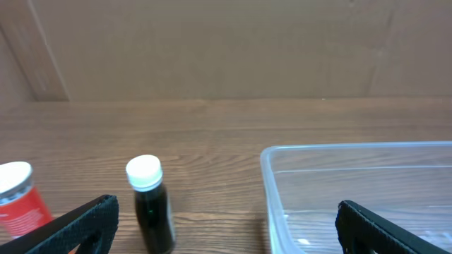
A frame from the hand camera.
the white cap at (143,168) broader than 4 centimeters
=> No
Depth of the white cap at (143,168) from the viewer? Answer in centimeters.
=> Looks like 20.8 centimeters.
